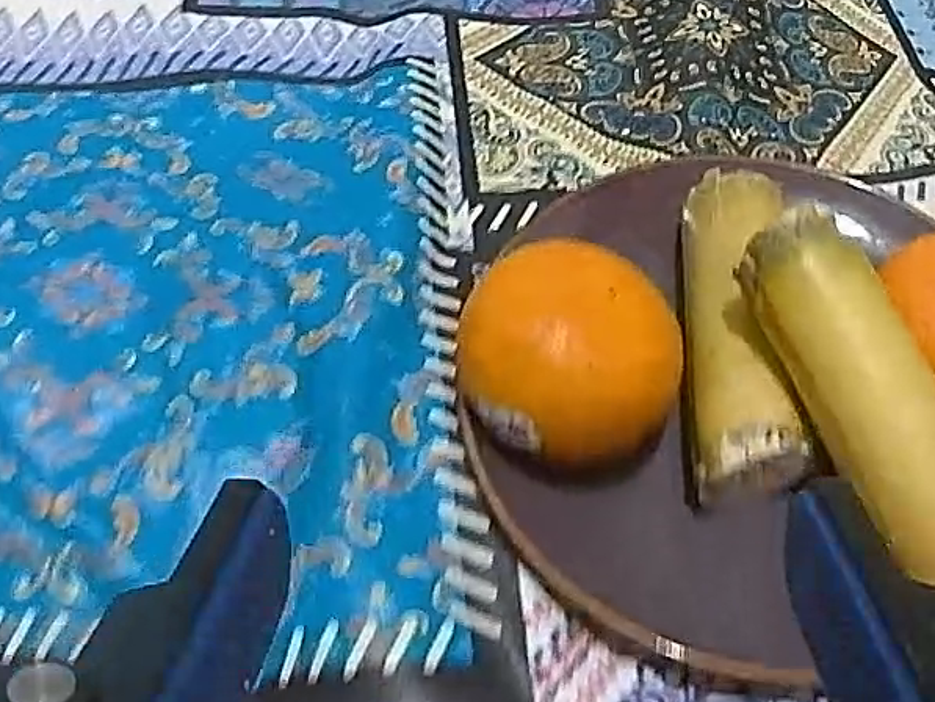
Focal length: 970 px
What's the grasp width for the orange seen at (569, 339)? Use inches. Format: JSON -> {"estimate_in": 2.4}
For this image, determine the depth of the orange seen at (569, 339). Use inches. Format: JSON -> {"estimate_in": 9.8}
how far away is the brown plate from the camera in this shot
Use inches. Format: JSON -> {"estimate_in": 9.8}
